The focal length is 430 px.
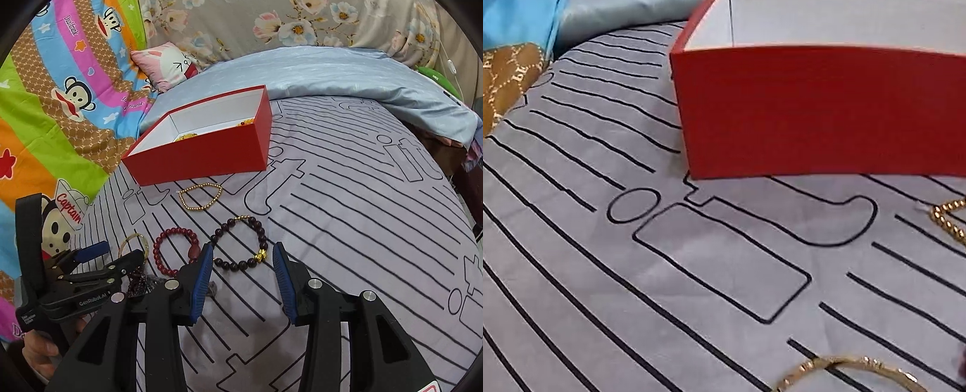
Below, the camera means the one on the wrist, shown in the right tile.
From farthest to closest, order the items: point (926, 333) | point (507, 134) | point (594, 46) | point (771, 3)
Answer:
point (594, 46), point (771, 3), point (507, 134), point (926, 333)

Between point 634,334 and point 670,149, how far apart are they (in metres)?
0.114

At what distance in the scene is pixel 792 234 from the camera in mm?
174

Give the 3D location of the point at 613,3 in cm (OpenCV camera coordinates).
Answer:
(-12.3, -20.5, 41.5)

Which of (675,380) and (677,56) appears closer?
(675,380)

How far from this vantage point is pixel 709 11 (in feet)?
0.829

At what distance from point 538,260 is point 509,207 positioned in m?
0.054

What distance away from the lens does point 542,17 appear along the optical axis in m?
0.414

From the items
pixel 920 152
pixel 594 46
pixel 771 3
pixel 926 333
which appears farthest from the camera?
pixel 594 46

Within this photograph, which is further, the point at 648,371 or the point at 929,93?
the point at 929,93

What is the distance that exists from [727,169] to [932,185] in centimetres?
9.7

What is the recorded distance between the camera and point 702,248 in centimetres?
17.5

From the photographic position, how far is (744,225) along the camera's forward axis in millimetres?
182

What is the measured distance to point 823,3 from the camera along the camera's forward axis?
12.28 inches

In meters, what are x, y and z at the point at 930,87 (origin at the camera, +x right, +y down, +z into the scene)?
(0.082, -0.049, 0.163)

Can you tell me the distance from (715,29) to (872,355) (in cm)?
22.3

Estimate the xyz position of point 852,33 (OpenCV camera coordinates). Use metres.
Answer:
(0.095, -0.135, 0.323)

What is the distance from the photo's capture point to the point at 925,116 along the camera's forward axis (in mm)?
173

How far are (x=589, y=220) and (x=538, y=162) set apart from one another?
0.253 feet

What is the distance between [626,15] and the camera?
41.7 cm

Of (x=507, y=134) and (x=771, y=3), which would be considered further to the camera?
(x=771, y=3)

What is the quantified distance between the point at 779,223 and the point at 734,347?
0.060m

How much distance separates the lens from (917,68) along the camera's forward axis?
0.159 meters
